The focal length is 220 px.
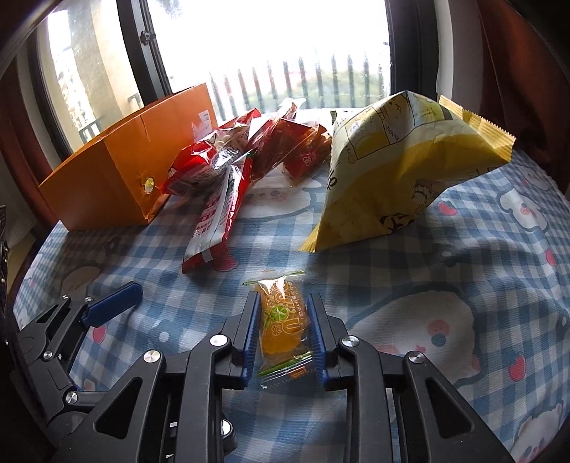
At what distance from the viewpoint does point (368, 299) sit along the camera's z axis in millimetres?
124

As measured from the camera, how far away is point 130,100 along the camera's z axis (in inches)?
60.79

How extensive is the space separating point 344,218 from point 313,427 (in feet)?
0.409

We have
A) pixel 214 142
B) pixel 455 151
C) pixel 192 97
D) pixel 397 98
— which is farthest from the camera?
pixel 192 97

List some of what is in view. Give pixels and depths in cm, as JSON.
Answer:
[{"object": "small orange jelly snack", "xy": [283, 321], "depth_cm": 10.3}, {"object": "big yellow chip bag", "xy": [403, 167], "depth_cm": 11.3}]

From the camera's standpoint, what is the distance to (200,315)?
135mm

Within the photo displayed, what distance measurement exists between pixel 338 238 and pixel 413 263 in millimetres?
58

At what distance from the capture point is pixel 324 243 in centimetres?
14.1

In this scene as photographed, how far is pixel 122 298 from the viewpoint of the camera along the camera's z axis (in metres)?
0.128

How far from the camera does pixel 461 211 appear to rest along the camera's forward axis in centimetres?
15.9

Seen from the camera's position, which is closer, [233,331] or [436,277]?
[233,331]

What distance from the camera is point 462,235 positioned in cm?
14.0

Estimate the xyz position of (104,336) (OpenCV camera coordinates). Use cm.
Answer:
(-15.1, 7.8, 12.7)

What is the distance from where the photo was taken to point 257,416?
0.089 metres

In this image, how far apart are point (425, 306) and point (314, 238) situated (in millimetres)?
88

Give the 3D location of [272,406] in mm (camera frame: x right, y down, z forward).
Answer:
(-6, 85, 92)

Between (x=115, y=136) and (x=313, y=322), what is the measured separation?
0.734ft

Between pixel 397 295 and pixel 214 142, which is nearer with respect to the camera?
pixel 397 295
